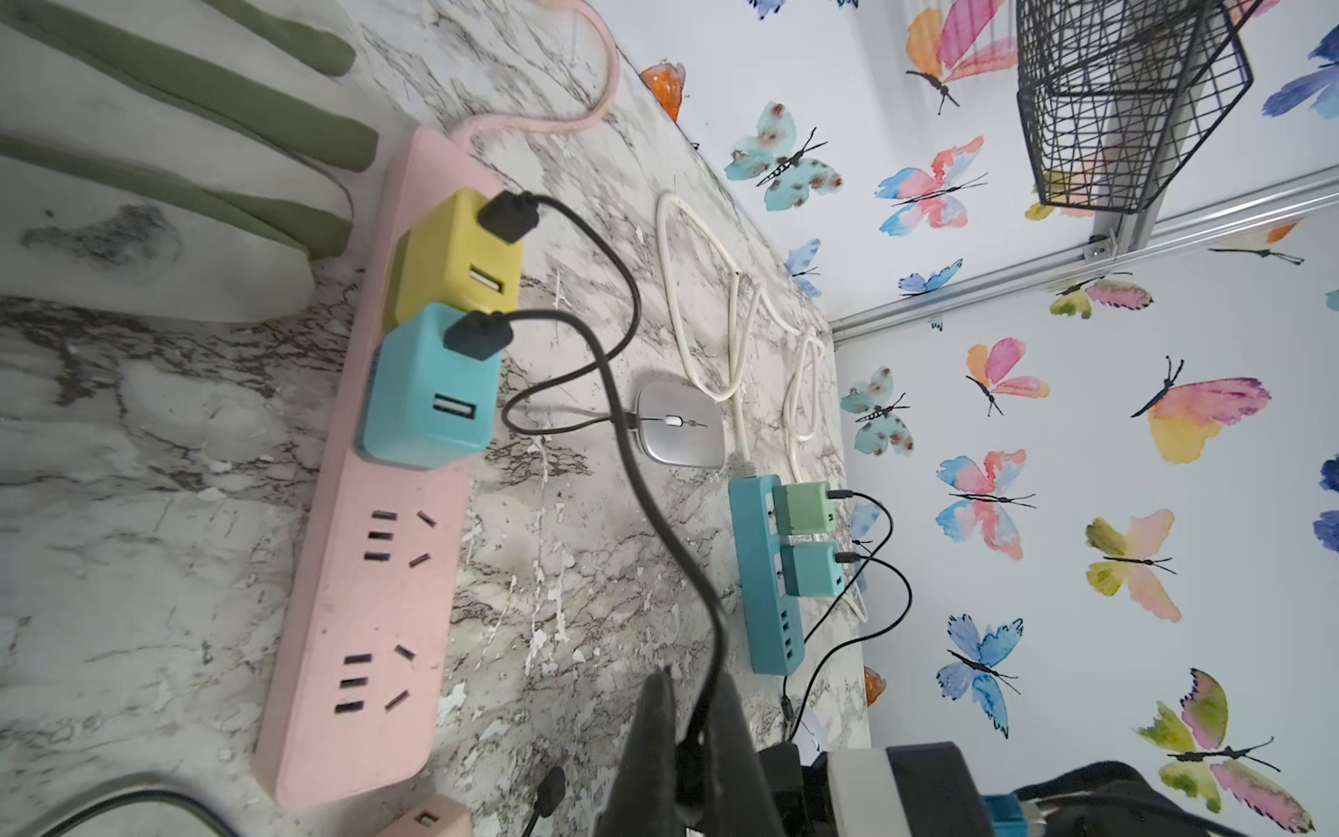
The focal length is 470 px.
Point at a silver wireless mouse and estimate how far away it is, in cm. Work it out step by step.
Pixel: (681, 431)
Opposite edges: (678, 465), (683, 385)
Span in the image = √((683 − 678)² + (465 − 385)²) = 80 px
Actual span ≈ 5.5 cm
Distance from the camera = focal length × actual span ÷ span in the image = 470 × 5.5 ÷ 80 = 32.3 cm
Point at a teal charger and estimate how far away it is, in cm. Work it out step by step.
Pixel: (434, 390)
Opposite edges: (372, 376), (496, 398)
Span in the image = √((496 − 372)² + (398 − 376)²) = 126 px
Actual span ≈ 3.9 cm
Distance from the camera = focal length × actual span ÷ span in the image = 470 × 3.9 ÷ 126 = 14.5 cm
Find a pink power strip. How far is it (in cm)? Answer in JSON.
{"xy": [356, 687], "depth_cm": 14.5}
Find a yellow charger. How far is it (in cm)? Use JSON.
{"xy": [457, 266], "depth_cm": 14.6}
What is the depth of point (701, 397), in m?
0.366
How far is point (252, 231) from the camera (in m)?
0.149
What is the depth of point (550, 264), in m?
0.279
